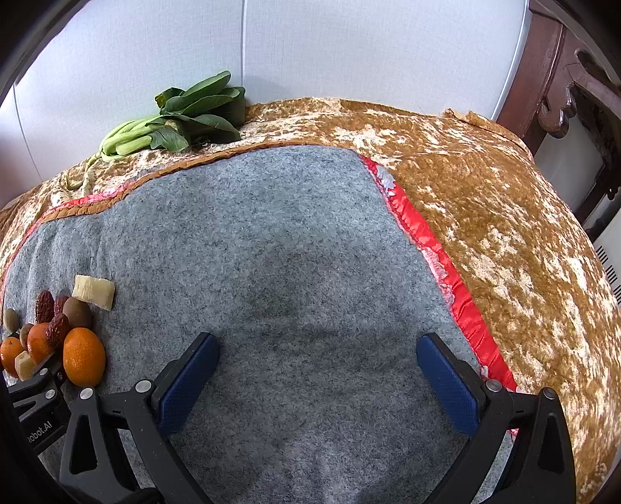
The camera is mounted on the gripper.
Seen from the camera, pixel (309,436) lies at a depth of 3 in.
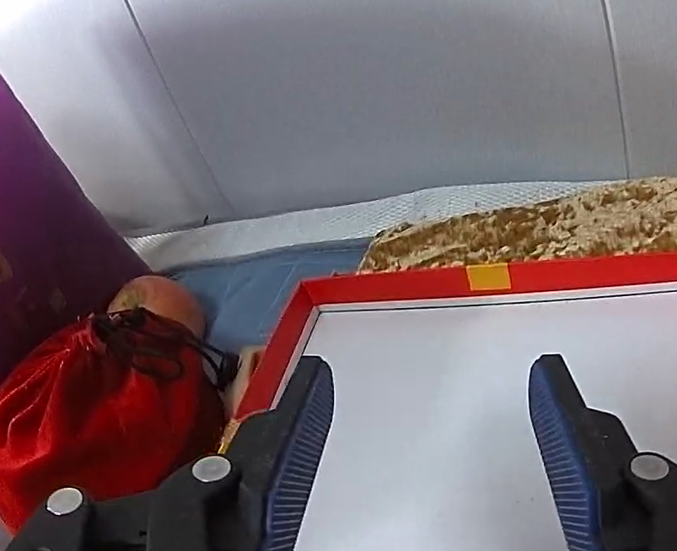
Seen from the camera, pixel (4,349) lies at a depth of 12 in.
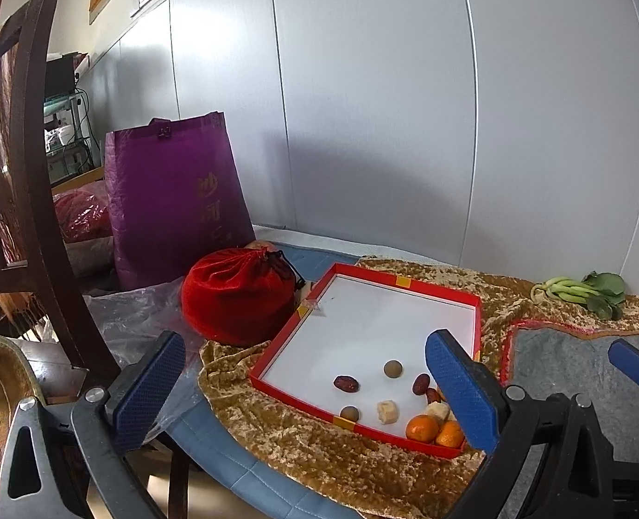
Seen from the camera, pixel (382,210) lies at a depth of 22 in.
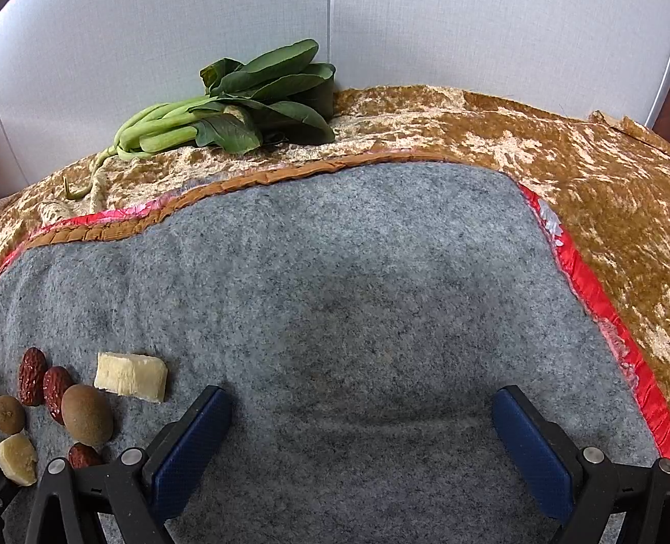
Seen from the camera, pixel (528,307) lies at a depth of 4 in.
